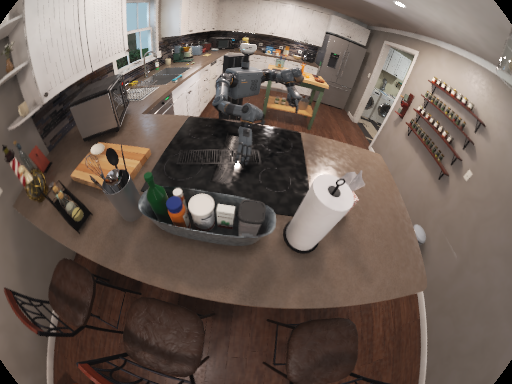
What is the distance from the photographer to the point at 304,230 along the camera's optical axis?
22.24 inches

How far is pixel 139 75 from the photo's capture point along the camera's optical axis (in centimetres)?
174.4

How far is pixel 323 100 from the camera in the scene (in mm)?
3904

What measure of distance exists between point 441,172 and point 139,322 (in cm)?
294.9

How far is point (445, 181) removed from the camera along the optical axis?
130.6 centimetres

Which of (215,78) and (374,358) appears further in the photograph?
(215,78)

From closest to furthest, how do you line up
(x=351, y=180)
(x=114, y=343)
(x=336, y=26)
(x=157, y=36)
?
(x=351, y=180)
(x=114, y=343)
(x=157, y=36)
(x=336, y=26)

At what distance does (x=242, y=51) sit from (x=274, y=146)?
800mm

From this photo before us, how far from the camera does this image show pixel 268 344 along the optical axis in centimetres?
108.2

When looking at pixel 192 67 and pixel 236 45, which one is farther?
pixel 236 45

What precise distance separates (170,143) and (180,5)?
7.906 ft

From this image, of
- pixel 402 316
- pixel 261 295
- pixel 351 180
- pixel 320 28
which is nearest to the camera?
pixel 261 295

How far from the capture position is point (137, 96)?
53.32 inches

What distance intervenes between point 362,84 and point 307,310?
4.449 m

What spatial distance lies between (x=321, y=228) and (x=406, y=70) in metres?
5.693

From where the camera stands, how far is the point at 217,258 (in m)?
0.614

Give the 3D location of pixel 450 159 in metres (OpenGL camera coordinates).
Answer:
(2.212, 0.370, -1.229)

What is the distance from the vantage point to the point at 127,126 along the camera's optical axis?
104.0 cm

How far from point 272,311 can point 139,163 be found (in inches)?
55.06

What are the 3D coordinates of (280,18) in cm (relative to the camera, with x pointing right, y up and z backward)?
(54.3, 384.2, -277.2)

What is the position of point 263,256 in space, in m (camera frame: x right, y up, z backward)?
(0.027, -0.235, -0.642)

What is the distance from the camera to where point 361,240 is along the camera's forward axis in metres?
0.732
